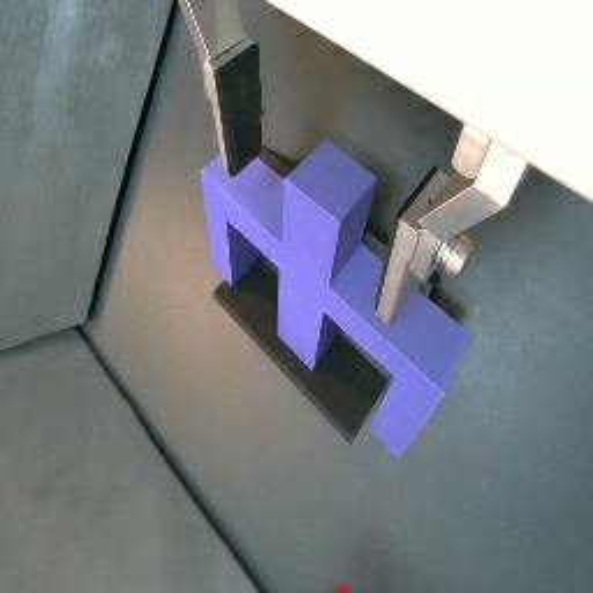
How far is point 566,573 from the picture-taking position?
201mm

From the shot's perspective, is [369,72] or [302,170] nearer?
[302,170]

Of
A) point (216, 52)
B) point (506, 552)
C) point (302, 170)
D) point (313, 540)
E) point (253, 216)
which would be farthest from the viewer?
point (313, 540)

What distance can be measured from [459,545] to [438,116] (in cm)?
20.0

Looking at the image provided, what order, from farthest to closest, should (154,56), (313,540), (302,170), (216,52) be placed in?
1. (154,56)
2. (313,540)
3. (302,170)
4. (216,52)

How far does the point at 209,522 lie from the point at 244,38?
0.288 m

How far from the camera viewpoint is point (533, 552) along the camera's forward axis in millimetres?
207

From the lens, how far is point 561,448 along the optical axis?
0.198m

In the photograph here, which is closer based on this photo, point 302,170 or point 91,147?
point 302,170

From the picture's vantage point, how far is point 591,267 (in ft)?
0.614

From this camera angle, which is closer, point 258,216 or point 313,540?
point 258,216

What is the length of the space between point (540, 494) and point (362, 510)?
10.9 centimetres

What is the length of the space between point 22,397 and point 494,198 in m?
0.415

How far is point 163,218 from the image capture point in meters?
0.323

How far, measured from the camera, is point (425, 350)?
16.3cm

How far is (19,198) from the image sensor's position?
0.316 meters

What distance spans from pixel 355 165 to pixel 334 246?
0.105ft

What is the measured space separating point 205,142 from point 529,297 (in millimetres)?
244

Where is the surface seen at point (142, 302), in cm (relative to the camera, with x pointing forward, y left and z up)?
(34.2, 14.0, -0.5)

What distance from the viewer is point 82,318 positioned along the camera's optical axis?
14.43 inches

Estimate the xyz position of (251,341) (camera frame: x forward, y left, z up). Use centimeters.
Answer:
(28.8, 3.1, -2.7)

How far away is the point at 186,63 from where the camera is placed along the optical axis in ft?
0.981

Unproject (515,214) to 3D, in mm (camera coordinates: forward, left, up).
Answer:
(201, -126, 34)
